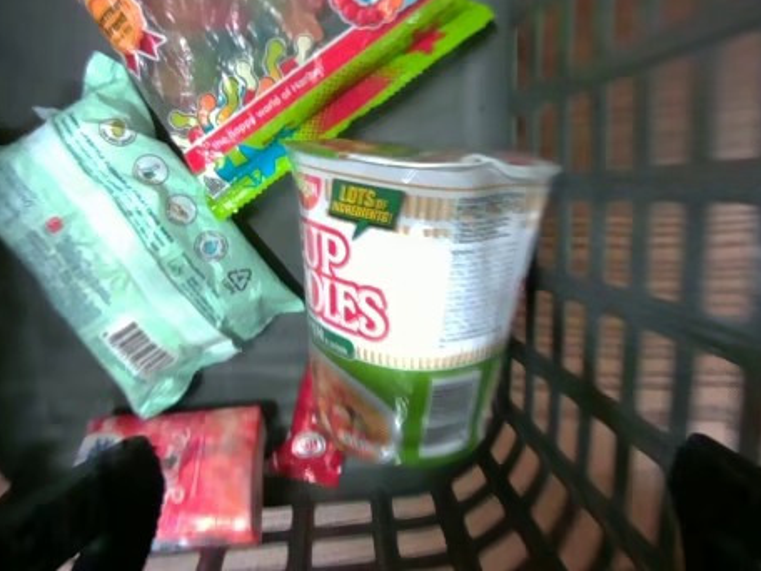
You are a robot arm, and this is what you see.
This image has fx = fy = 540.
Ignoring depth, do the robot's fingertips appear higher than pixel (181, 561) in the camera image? Yes.
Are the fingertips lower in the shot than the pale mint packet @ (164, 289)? Yes.
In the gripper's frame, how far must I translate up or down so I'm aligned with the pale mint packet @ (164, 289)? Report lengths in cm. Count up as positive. -2.8
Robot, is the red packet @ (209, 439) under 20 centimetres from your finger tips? Yes.
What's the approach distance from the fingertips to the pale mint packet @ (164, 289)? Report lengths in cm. 11.7
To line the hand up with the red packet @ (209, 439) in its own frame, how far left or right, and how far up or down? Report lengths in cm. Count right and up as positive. (-8.7, -8.9)
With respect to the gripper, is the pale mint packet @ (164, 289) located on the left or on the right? left
